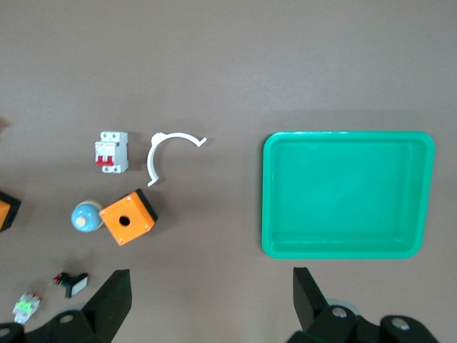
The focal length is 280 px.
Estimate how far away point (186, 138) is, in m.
0.544
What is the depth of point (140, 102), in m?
0.546
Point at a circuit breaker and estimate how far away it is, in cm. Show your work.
Position in the image: (111, 160)
Edge pixels: (111, 131), (111, 172)
Apparent size = 172 - 131 = 41 px
Physical size ≈ 7.7 cm
Depth = focal length × physical size / apparent size = 280 × 7.7 / 41 = 52.6 cm
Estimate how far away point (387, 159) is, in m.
0.559
